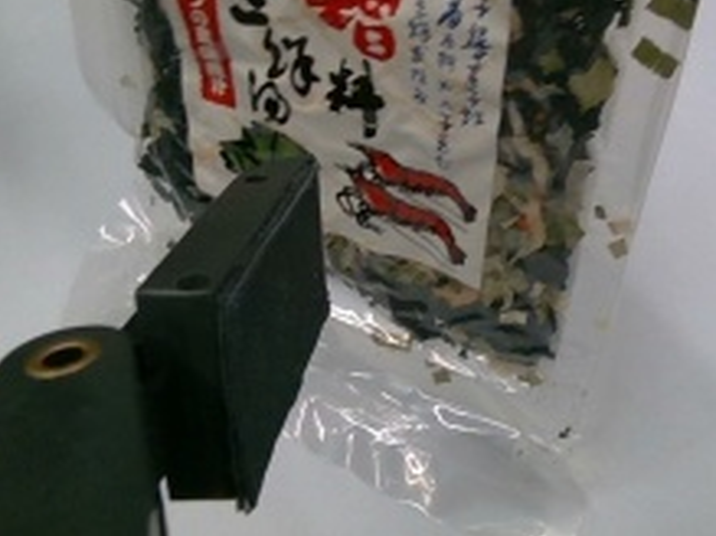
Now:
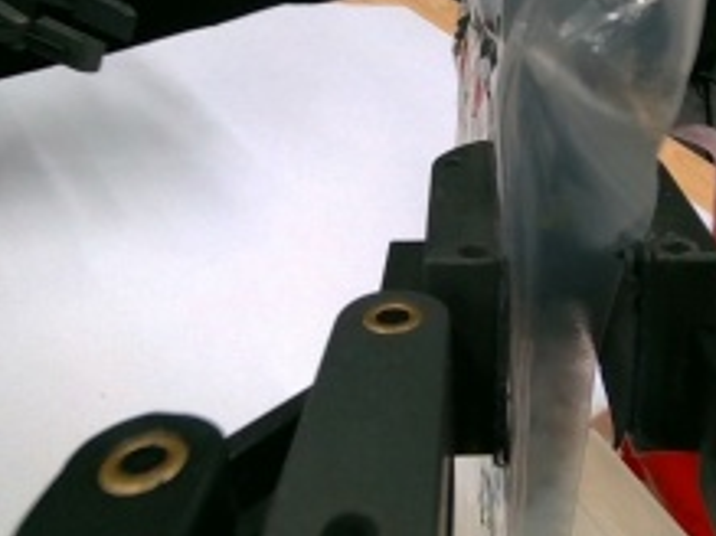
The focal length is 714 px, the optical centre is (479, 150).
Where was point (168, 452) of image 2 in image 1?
on the gripper
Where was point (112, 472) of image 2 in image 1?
on the gripper
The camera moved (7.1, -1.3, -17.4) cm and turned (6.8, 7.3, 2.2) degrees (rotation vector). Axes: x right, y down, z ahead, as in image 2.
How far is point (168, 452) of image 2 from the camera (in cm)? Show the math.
Match in image 1: it moves with the camera, so can't triangulate
Depth ~ 5.7 cm
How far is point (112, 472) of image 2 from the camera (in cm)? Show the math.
Match in image 1: it moves with the camera, so can't triangulate
Depth ~ 5.5 cm
